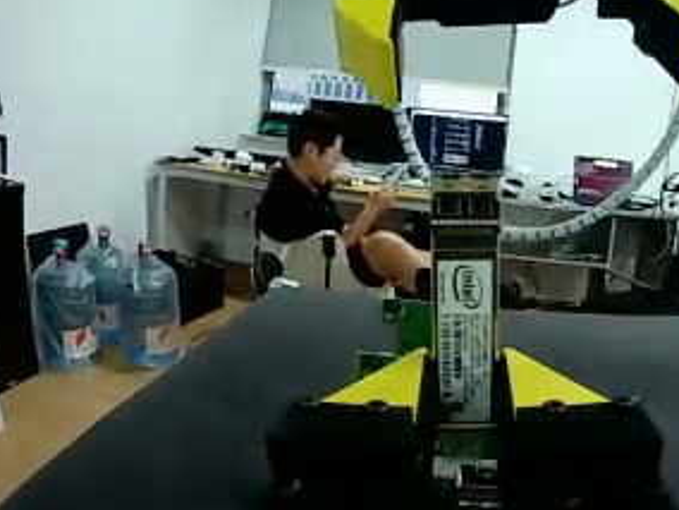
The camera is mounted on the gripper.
Input: Depth of the module located at x=465, y=288 from the viewer? [metres]
Output: Close to 0.10 metres.
Input: Looking at this photo, what's the depth of the spot at x=111, y=106? [metres]
Output: It's roughly 2.33 metres from the lens.
Input: How far apart are the module located at x=465, y=288 and the spot at x=247, y=425 in real space, point to point? [metres]
Output: 0.34 metres or so.
Input: Depth of the spot at x=300, y=238 from the viewer? [metres]
Output: Close to 1.78 metres.
